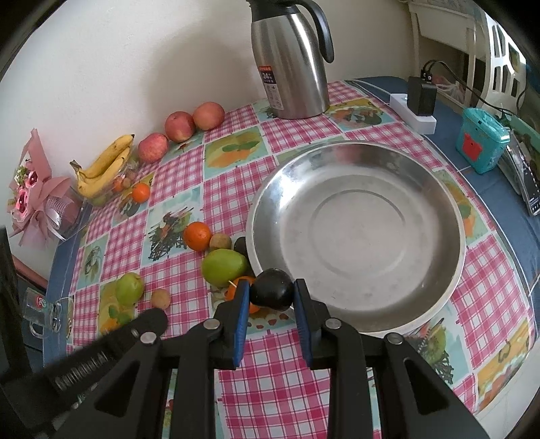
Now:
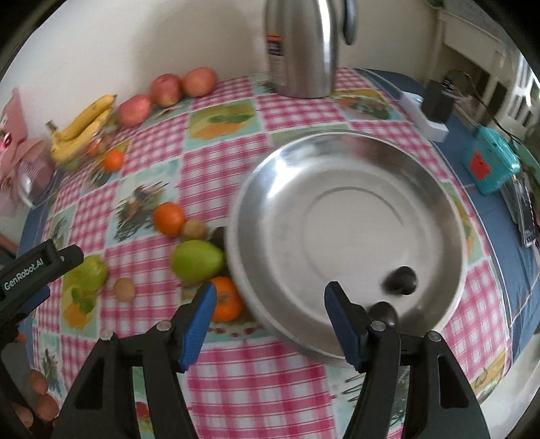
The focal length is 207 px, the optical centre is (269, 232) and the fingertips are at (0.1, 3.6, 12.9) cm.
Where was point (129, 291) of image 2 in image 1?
[165, 300]
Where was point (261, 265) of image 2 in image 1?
[277, 265]
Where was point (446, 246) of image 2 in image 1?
[444, 228]
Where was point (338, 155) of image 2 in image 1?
[334, 165]
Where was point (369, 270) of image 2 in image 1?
[373, 259]
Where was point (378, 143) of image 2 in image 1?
[369, 147]
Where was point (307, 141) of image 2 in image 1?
[306, 157]
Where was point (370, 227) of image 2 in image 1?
[370, 222]
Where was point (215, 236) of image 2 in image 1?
[237, 245]
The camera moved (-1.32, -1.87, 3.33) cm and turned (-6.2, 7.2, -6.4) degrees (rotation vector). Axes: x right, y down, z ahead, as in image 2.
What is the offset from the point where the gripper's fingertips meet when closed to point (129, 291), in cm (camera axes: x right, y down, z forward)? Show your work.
Match in image 1: (165, 300)
Lens distortion: too large to triangulate
Depth by eye: about 16.9 cm
Right of the camera: about -14.2 cm
Down from the camera: about 6.0 cm
Offset = (right, down, depth) - fingertips = (-14.2, 6.0, 16.9) - (0.1, 3.6, 12.9) = (-14.3, 2.4, 4.0) cm
Between the fingers? no
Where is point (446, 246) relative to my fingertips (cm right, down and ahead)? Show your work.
Match in image 1: (444, 228)
Lens distortion: too large to triangulate
Depth by eye: about 15.2 cm
Right of the camera: about 17.8 cm
Down from the camera: about 1.4 cm
Offset = (right, down, depth) - fingertips = (17.8, 1.4, 15.2) - (0.1, 3.6, 12.9) = (17.7, -2.2, 2.3) cm
Between the fingers? no
